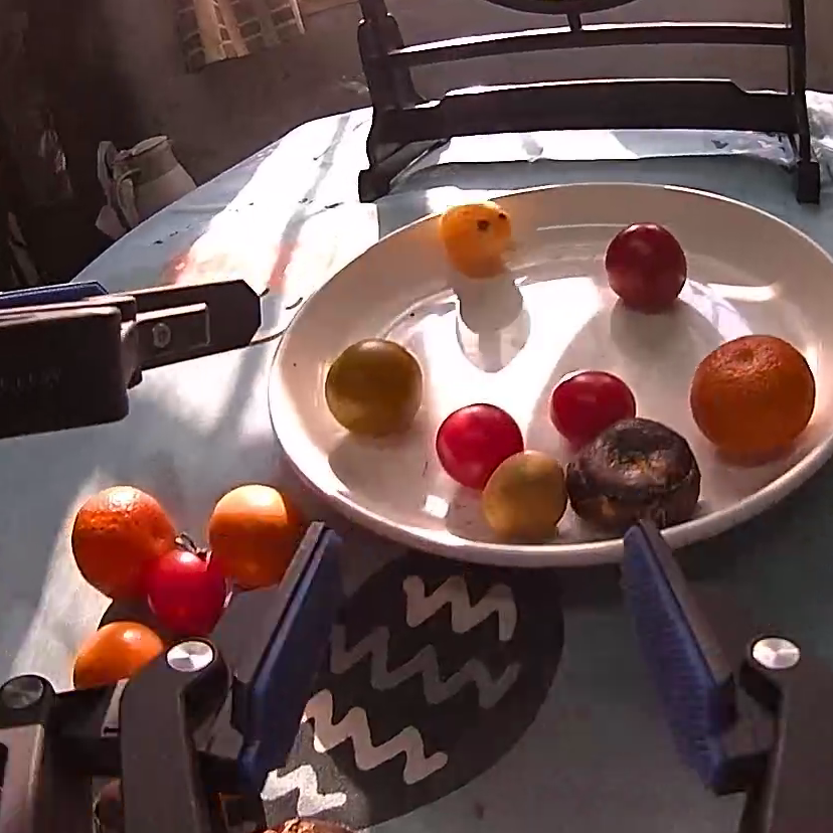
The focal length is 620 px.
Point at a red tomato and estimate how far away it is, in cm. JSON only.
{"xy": [475, 437], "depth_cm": 21.2}
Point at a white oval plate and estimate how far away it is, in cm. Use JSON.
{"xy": [497, 342], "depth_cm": 29.6}
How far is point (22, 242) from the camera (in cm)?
159.3
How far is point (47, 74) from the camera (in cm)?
117.0
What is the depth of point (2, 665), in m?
0.19
